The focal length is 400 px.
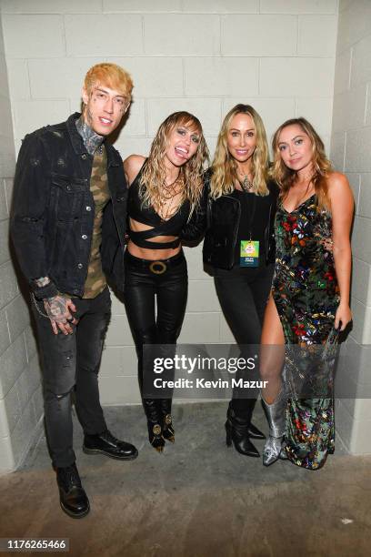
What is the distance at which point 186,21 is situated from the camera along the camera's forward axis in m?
2.55

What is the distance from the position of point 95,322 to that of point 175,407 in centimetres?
121

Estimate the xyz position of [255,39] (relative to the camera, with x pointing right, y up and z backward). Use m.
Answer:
(0.46, 1.55, -2.61)

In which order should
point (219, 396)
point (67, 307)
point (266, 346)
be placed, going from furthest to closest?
point (219, 396)
point (266, 346)
point (67, 307)

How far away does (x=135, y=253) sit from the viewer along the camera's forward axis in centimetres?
248

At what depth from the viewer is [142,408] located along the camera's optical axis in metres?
3.12

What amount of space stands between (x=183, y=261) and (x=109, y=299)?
54 cm

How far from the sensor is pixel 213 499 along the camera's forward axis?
2193mm

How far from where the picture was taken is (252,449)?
2.54 m

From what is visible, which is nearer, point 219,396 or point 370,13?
point 370,13

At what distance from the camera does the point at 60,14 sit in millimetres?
2494

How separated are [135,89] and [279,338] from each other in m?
1.84

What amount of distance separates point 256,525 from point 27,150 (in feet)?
6.97

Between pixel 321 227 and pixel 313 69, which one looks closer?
pixel 321 227

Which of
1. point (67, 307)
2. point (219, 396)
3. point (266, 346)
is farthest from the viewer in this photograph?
point (219, 396)

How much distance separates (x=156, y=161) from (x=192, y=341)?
1.39 metres

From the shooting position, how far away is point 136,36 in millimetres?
2553

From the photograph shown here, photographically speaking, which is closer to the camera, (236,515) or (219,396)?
(236,515)

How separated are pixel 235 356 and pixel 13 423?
158cm

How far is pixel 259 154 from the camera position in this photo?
2.36 m

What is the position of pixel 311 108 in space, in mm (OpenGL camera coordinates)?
(856, 1153, -2730)

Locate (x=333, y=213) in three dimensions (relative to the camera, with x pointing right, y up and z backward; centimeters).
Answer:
(76, 33, -206)

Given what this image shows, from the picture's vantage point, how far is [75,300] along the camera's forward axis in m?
2.11
